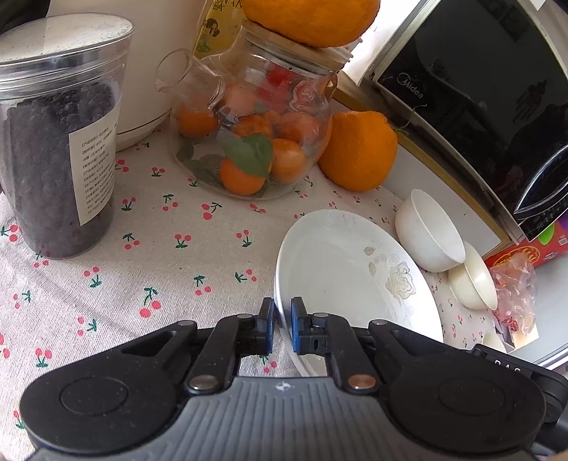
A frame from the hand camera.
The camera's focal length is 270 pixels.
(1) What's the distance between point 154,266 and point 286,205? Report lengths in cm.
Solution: 12.7 centimeters
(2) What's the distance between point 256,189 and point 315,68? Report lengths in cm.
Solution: 10.2 centimeters
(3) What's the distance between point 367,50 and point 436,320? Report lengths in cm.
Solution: 32.2 centimeters
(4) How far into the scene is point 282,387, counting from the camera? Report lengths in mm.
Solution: It's 56 millimeters away.
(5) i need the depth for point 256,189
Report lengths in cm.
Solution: About 20.7 centimeters.
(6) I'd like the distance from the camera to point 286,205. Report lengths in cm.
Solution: That's 23.5 centimeters.
